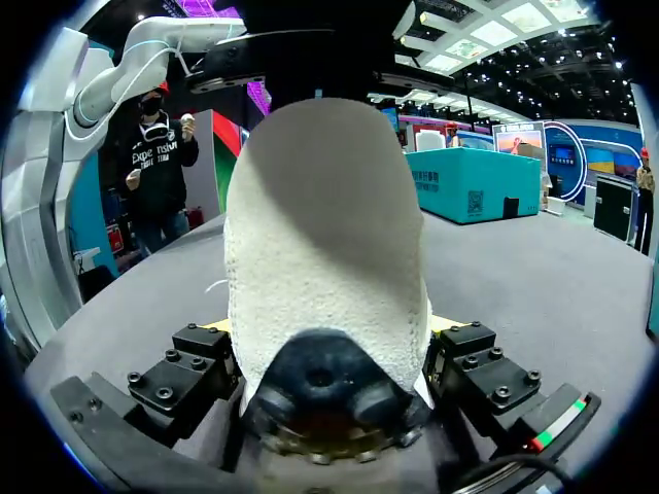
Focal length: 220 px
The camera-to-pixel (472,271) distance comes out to 8 in.
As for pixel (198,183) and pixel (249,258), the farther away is pixel (198,183).
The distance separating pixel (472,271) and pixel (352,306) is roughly 8 in.
